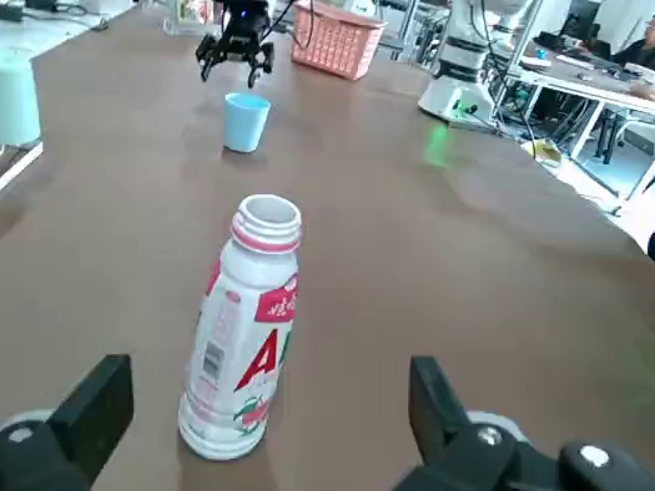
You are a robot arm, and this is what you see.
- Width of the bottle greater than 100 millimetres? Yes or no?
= no
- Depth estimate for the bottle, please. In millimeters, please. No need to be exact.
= 289
